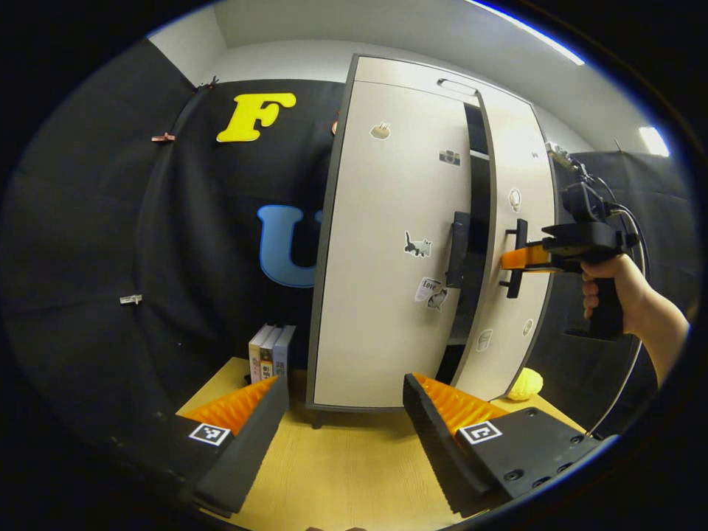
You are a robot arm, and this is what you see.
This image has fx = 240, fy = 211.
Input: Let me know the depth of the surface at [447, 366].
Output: I'd say 0.435 metres.
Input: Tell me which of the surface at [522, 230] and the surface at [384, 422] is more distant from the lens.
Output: That would be the surface at [384, 422].
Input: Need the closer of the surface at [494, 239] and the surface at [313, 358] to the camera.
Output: The surface at [494, 239], I think.
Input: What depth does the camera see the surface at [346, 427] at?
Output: Maybe 0.483 metres.
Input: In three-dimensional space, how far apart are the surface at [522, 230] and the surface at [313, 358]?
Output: Roughly 0.436 metres in a straight line.
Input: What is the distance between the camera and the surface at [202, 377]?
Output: 0.791 metres, roughly.
